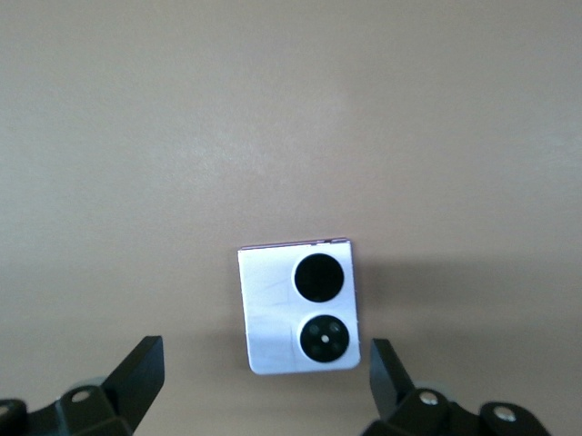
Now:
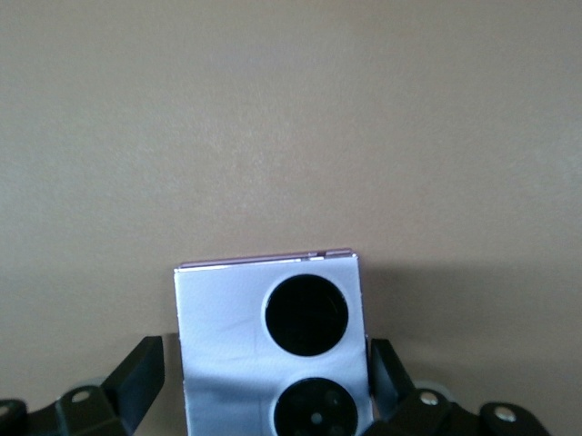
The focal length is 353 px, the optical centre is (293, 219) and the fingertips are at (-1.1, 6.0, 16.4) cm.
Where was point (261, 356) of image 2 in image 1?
[292, 302]
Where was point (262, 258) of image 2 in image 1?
[291, 243]
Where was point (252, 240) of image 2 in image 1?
[283, 231]
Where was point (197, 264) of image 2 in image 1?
[252, 247]
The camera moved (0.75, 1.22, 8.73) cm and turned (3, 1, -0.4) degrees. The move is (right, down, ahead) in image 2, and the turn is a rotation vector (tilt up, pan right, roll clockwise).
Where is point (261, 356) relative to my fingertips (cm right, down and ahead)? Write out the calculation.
Same point in image 1: (292, 302)
Lens distortion: small
Corrected for the turn = (292, 302) rotated by (-3, -1, 0.4) degrees = (285, 322)
Parallax in y = 322 - 356 = -34 px
Pixels from centre = 322 - 219 = 103 px
Depth = (focal length * move down - pixels from centre * move ahead) / parallax = (353 * 1.22 - 103 * 8.73) / (-34) = (430.66 - 899.19) / (-34) = -468.53 / (-34) = 13.8 cm
Right of the camera = (x - centre x) * depth / focal length = (261 - 293) * 13.8 / 353 = -1.3 cm
Down from the camera = (y - centre y) * depth / focal length = (356 - 219) * 13.8 / 353 = 5.4 cm
Offset = (right, down, depth) - fingertips = (-1.3, 5.4, 13.8) - (-1.1, 6.0, 16.4) = (-0.2, -0.6, -2.6) cm
Between the fingers? yes
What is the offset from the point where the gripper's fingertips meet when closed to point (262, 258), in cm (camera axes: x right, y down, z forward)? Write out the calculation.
Same point in image 1: (291, 243)
Lens distortion: small
Corrected for the turn = (291, 243) rotated by (-3, -1, 0.4) degrees = (285, 262)
Parallax in x = 285 - 262 = 23 px
Pixels from centre = 285 - 293 = -8 px
Depth = (focal length * move right - pixels from centre * move ahead) / parallax = (353 * 0.75 - (-8) * 8.73) / 23 = (264.75 - (-69.84)) / 23 = 334.59 / 23 = 14.5 cm
Right of the camera = (x - centre x) * depth / focal length = (262 - 293) * 14.5 / 353 = -1.3 cm
Down from the camera = (y - centre y) * depth / focal length = (258 - 219) * 14.5 / 353 = 1.6 cm
Offset = (right, down, depth) - fingertips = (-1.3, 1.6, 14.5) - (-1.1, 6.0, 16.4) = (-0.2, -4.4, -1.9) cm
Between the fingers? no
